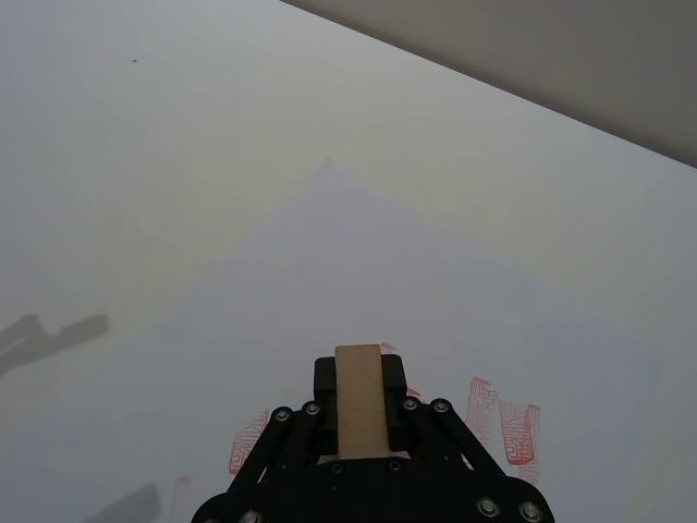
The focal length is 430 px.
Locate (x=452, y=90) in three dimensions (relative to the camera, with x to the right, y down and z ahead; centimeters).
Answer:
(7.1, -11.4, 28.4)

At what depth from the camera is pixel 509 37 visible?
0.30 meters

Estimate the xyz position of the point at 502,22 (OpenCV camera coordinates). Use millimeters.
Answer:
(111, -170, 301)

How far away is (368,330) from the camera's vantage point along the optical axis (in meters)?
0.20

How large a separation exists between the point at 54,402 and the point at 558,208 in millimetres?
260

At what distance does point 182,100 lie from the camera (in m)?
0.27

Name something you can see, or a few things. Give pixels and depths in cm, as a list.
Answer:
- stamp (362, 401): 15.4 cm

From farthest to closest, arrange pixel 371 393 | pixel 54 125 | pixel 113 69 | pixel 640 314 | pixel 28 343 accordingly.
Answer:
pixel 113 69 > pixel 54 125 > pixel 640 314 > pixel 28 343 > pixel 371 393

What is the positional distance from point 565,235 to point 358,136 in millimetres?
130

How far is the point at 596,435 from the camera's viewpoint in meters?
0.18

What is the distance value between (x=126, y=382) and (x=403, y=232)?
147 millimetres

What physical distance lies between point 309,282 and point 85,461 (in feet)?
0.38

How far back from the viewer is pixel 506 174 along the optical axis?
0.25m

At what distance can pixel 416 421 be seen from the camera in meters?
0.14

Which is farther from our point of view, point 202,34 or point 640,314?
point 202,34

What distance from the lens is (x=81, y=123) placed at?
25.9 centimetres

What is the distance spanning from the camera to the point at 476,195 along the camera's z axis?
24.0cm

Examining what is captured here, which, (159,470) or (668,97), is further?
(668,97)
